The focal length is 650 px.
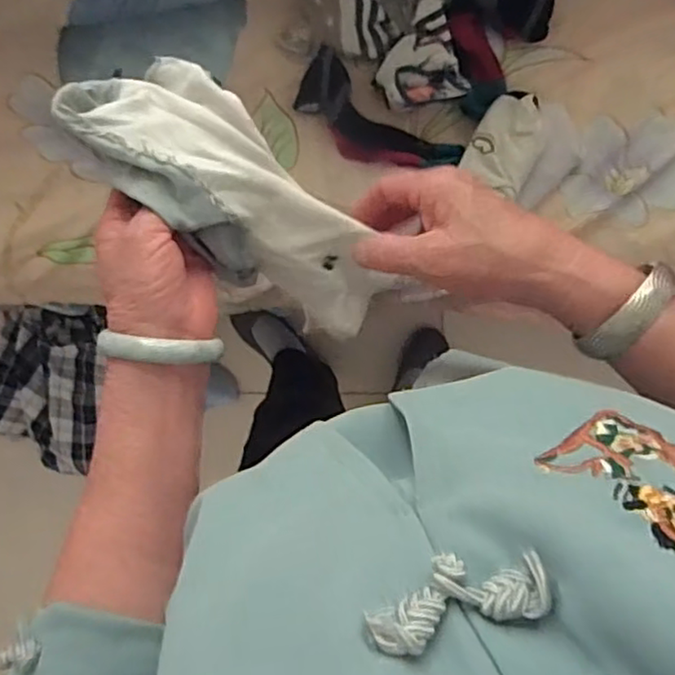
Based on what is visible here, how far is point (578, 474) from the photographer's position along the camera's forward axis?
0.24m

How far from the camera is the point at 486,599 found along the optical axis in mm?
195

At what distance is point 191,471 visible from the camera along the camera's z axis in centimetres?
36.7

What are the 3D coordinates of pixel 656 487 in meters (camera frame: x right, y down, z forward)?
(0.100, 0.046, 0.225)

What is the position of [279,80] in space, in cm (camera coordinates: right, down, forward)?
(-6.6, -28.8, 70.1)

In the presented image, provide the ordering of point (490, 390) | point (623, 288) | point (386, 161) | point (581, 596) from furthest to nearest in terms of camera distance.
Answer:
point (386, 161)
point (623, 288)
point (490, 390)
point (581, 596)

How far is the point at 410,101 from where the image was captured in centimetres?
65.7

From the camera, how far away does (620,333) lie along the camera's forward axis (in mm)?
347

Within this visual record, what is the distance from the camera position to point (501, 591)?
0.641 ft

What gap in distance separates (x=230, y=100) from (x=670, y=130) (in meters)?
0.51

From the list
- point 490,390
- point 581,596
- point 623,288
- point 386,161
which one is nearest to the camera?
point 581,596

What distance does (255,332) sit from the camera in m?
1.22

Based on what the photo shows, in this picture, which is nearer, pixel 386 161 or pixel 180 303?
pixel 180 303

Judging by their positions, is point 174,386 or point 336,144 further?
point 336,144

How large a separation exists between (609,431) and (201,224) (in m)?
0.24

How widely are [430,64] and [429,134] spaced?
0.09 metres

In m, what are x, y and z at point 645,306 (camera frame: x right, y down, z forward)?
(0.151, -0.017, 0.341)

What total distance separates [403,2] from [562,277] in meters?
0.48

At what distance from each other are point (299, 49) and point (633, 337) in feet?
1.66

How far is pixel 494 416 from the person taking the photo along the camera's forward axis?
28.0 centimetres

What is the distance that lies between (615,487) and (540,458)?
27 millimetres

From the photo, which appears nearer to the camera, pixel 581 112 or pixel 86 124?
pixel 86 124

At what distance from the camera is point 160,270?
0.36 m
